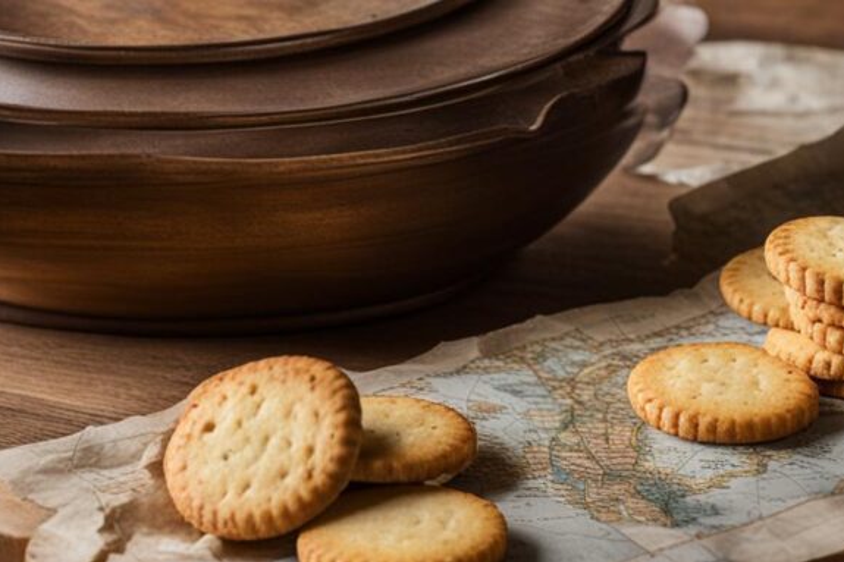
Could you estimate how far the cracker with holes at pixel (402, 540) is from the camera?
About 73.5 cm
